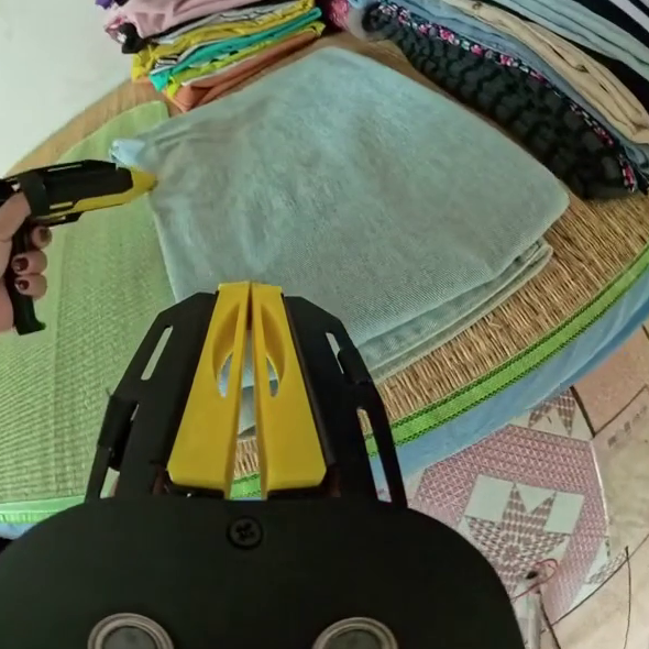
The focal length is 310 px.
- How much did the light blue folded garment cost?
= The photo can't show how much the garment cost.
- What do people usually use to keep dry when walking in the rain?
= An umbrella or a raincoat
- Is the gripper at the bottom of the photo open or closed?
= Almost fully closed
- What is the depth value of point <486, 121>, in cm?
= 35.1
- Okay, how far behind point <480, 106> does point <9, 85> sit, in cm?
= 13.6
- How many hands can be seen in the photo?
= One hand can be seen.
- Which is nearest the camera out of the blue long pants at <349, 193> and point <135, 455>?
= point <135, 455>
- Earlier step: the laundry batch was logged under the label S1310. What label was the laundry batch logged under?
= The laundry batch was logged under the label S1310.
